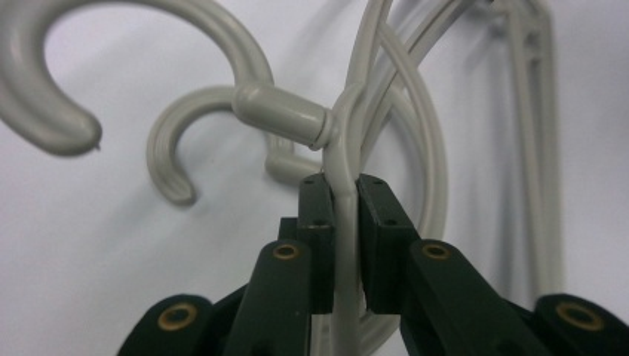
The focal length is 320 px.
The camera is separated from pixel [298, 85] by 171 millimetres.
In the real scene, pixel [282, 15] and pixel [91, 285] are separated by 164 millimetres, point to point.
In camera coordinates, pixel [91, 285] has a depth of 127 millimetres.
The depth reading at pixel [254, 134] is 158 millimetres.
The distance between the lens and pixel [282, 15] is 185 millimetres.
